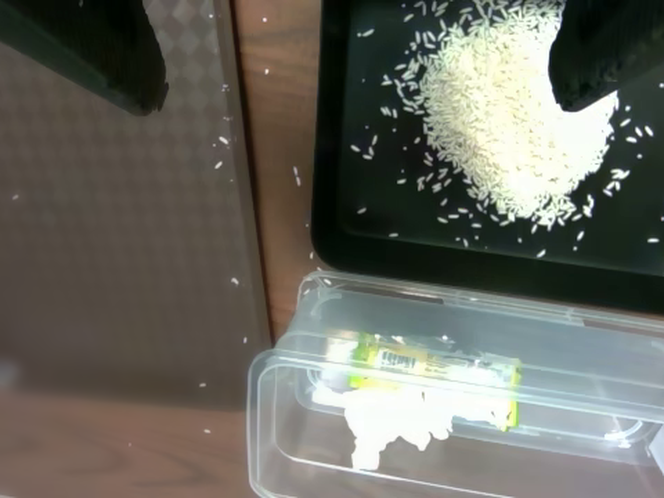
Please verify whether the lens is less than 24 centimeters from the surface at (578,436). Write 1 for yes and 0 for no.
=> 0
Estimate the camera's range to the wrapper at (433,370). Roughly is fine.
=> That's 26 centimeters.
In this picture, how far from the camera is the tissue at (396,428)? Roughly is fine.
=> The camera is 35 centimeters from the tissue at (396,428).
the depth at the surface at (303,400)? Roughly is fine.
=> The surface at (303,400) sits about 39 centimeters away.
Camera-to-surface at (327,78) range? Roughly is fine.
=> The depth is 26 centimeters.
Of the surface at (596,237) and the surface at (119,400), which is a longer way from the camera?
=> The surface at (119,400) sits farther back.
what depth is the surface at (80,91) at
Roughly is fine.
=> I'd estimate 32 centimeters.
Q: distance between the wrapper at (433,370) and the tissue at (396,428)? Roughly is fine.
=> 12 centimeters
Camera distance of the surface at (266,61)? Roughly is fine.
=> I'd estimate 29 centimeters.
